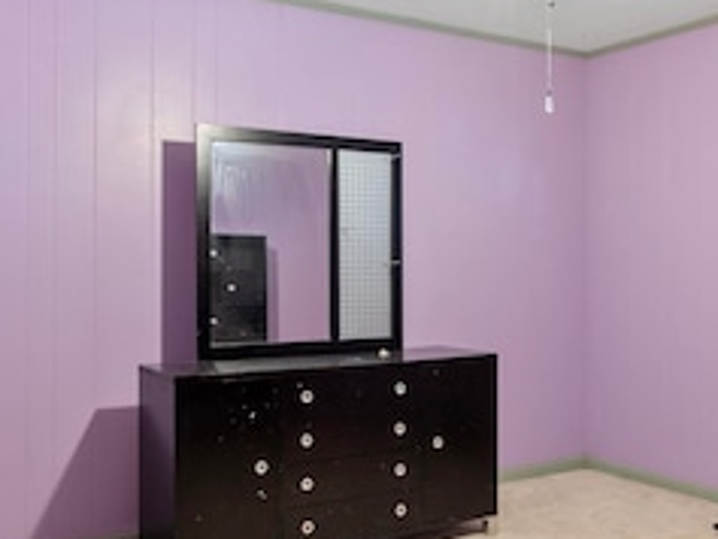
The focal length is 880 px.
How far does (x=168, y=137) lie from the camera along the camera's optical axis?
395cm

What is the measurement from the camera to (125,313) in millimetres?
3888

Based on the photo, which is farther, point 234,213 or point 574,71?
point 574,71

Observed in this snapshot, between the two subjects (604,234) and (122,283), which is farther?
(604,234)

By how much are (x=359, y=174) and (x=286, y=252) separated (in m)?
0.55

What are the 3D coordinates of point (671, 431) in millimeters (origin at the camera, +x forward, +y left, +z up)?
(4554, -1662, -855)

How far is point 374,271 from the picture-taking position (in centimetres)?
427

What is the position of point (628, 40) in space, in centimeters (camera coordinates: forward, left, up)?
(483, -153, 129)

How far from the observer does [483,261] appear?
4.79m

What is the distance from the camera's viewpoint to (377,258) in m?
4.28

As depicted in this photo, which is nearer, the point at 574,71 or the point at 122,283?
the point at 122,283

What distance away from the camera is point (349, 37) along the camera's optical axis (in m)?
4.39

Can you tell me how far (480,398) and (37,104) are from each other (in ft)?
7.37

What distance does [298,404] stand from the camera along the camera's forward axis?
3.52 metres

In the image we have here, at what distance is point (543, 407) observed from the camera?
499cm

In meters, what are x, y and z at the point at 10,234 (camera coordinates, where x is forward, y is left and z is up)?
(3.66, 1.37, 0.14)

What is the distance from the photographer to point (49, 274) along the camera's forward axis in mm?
3735

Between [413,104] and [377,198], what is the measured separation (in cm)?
61

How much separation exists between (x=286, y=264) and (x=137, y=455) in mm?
1033

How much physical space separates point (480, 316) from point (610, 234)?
0.92 metres

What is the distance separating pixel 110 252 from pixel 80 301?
235 mm
